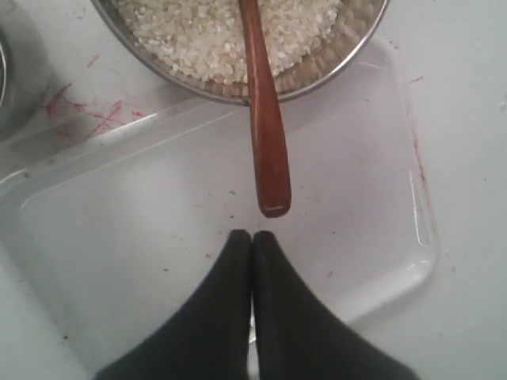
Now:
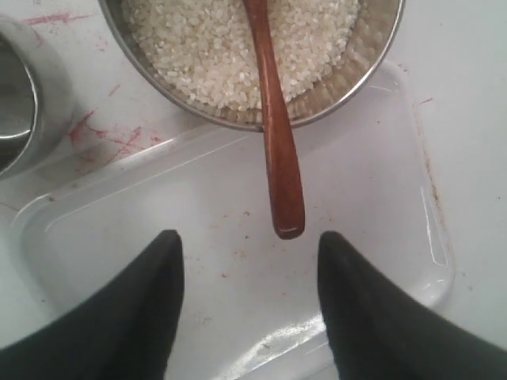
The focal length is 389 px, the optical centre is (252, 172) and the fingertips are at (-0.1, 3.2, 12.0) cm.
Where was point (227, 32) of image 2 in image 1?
[212, 0]
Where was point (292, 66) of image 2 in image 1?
[280, 38]
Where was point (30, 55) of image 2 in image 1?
[1, 19]
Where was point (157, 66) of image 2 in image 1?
[137, 34]
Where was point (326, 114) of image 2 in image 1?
[315, 88]
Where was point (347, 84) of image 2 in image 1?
[336, 58]
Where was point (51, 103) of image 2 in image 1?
[22, 71]
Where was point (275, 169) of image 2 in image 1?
[261, 146]
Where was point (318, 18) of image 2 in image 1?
out of view
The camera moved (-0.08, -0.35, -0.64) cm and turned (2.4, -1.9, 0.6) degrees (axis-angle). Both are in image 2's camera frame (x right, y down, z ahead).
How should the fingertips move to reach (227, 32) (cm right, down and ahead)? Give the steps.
In image 1: (212, 0)
Lens distortion: small
Without the rotation = (212, 0) rotated by (-2.4, 1.9, -0.6) degrees = (224, 20)
Shift in y = 20 - 32 = -12 px
Pixels from centre = 20 - 172 = -152 px
Depth = (focal length * move down - pixels from centre * move ahead) / shift = (389 * (-0.35) - (-152) * (-0.64)) / (-12) = (-136.15 - 97.28) / (-12) = -233.43 / (-12) = 19.5 cm
Right of the camera = (x - centre x) * depth / focal length = (227 - 252) * 19.5 / 389 = -1.3 cm
Down from the camera = (y - centre y) * depth / focal length = (32 - 172) * 19.5 / 389 = -7.0 cm
From the fingertips = (right, down, depth) - fingertips = (-1.3, -7.0, 19.5) - (-0.1, 3.2, 12.0) = (-1.2, -10.2, 7.5) cm
Between the fingers? no
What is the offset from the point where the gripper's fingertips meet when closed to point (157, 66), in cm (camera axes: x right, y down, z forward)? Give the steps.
In image 1: (137, 34)
Lens distortion: small
Without the rotation = (137, 34) rotated by (-2.4, 1.9, -0.6) degrees = (151, 54)
Shift in y = 54 - 66 = -12 px
Pixels from centre = 54 - 172 = -118 px
Depth = (focal length * move down - pixels from centre * move ahead) / shift = (389 * (-0.35) - (-118) * (-0.64)) / (-12) = (-136.15 - 75.52) / (-12) = -211.67 / (-12) = 17.6 cm
Right of the camera = (x - centre x) * depth / focal length = (157 - 252) * 17.6 / 389 = -4.3 cm
Down from the camera = (y - centre y) * depth / focal length = (66 - 172) * 17.6 / 389 = -4.8 cm
From the fingertips = (right, down, depth) - fingertips = (-4.3, -4.8, 17.6) - (-0.1, 3.2, 12.0) = (-4.2, -8.0, 5.6) cm
Between the fingers? no
